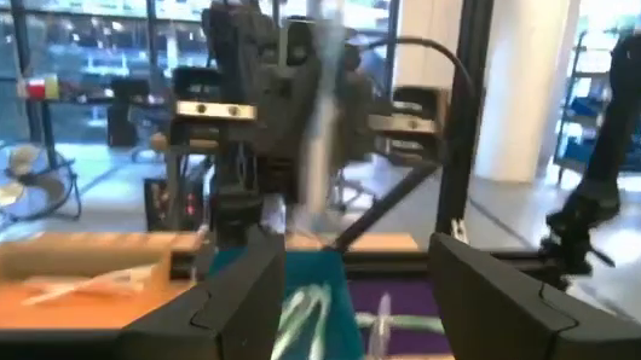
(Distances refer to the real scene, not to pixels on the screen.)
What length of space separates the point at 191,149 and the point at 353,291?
16.79 inches

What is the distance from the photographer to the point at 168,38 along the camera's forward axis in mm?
3940

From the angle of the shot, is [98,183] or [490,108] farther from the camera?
[490,108]

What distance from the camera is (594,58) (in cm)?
423.3

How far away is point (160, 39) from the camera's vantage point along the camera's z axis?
3941 mm

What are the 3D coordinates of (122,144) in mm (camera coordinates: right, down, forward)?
(-2012, -363, 4013)

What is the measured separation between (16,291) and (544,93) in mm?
4596

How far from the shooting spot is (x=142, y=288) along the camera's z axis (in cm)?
55.9

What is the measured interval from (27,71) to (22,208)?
6.245ft

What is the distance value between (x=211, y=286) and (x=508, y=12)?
15.679 ft

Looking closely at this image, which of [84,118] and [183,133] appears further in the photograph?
[84,118]

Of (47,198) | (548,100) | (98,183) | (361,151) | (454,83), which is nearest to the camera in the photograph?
(361,151)

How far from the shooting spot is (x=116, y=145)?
400.7cm

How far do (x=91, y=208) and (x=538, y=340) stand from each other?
3457 millimetres

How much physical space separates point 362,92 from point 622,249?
11.554 ft

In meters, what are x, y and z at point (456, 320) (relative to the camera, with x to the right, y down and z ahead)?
(0.031, 0.032, 0.088)

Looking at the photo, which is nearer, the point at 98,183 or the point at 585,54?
the point at 98,183

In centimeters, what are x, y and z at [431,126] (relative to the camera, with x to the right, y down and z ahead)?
(7.8, -3.8, 27.6)

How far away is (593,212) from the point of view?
653 mm

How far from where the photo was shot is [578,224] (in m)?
0.68

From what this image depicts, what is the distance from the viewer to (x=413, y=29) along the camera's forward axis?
4334 millimetres

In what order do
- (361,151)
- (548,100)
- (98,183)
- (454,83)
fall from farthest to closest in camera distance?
(548,100)
(98,183)
(454,83)
(361,151)

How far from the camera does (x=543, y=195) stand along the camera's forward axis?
158.68 inches
